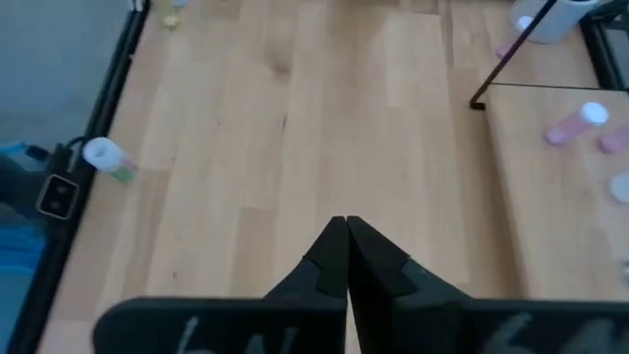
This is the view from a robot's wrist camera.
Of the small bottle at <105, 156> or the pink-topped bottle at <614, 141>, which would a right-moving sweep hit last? the pink-topped bottle
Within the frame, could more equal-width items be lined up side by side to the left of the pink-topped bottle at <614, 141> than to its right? yes
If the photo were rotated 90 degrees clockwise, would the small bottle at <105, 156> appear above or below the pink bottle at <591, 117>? above
